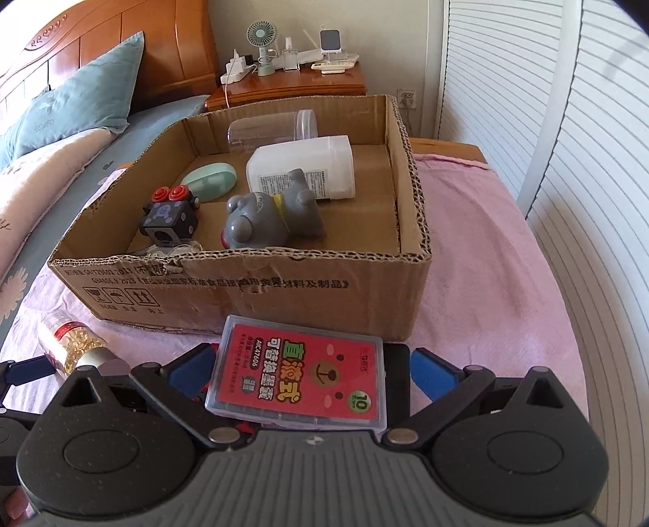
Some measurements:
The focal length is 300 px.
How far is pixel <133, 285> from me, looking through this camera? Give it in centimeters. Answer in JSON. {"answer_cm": 16.0}
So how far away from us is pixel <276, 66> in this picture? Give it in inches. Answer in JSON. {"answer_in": 34.2}
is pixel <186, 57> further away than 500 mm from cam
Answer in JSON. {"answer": true}
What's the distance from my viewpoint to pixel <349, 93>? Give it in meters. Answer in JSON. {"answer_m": 0.721}
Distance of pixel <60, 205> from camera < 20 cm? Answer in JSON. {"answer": false}
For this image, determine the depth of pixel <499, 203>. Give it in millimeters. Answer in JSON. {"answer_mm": 257}
